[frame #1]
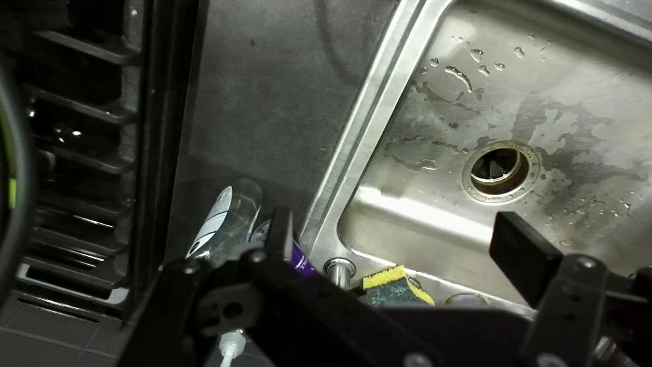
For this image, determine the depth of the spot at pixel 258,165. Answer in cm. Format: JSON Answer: {"result_cm": 47.6}
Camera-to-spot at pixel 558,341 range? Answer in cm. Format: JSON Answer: {"result_cm": 7.5}
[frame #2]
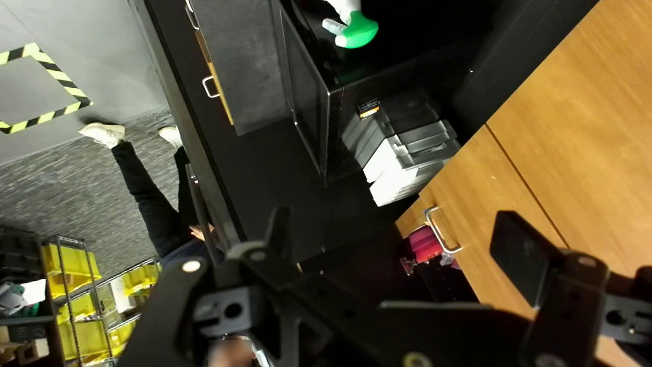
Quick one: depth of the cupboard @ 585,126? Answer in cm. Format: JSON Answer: {"result_cm": 39.7}
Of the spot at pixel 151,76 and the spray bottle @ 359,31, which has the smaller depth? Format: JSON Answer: {"result": "spray bottle @ 359,31"}
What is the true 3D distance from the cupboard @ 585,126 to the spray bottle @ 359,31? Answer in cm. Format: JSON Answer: {"result_cm": 38.5}
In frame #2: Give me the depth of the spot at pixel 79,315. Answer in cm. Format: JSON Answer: {"result_cm": 333.5}
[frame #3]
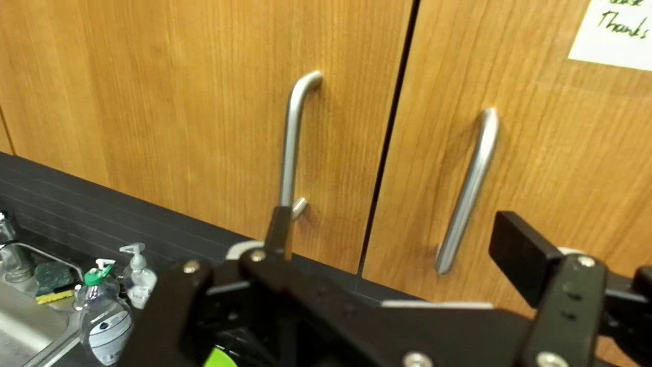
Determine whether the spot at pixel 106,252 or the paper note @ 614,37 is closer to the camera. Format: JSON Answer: {"result": "paper note @ 614,37"}
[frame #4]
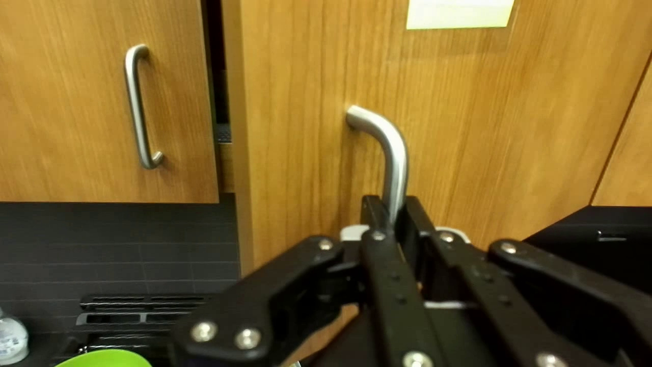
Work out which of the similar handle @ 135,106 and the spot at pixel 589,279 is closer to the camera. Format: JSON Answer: {"result": "spot at pixel 589,279"}
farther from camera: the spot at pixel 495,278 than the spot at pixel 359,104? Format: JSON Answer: {"result": false}
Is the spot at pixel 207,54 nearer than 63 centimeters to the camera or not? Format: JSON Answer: {"result": true}
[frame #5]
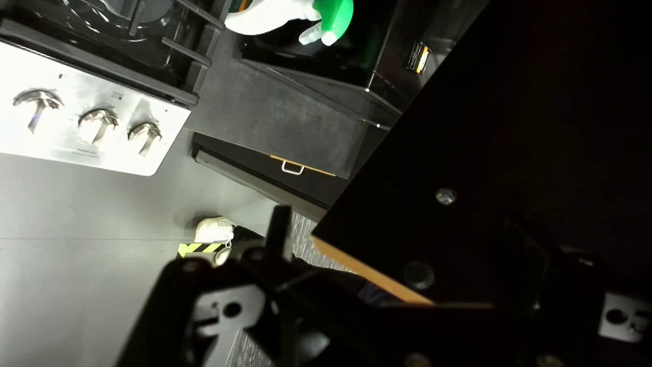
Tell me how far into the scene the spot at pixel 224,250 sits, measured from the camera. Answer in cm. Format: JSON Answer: {"result_cm": 220.4}
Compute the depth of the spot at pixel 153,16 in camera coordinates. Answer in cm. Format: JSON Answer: {"result_cm": 53.1}
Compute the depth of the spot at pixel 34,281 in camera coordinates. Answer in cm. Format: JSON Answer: {"result_cm": 149.6}
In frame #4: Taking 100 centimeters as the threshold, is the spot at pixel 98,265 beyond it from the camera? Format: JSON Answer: {"result": false}
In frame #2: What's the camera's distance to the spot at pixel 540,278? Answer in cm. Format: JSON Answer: {"result_cm": 12.8}
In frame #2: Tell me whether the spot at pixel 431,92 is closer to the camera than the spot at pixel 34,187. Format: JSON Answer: {"result": true}
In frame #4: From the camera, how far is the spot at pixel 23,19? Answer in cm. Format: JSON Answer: {"result_cm": 28.7}
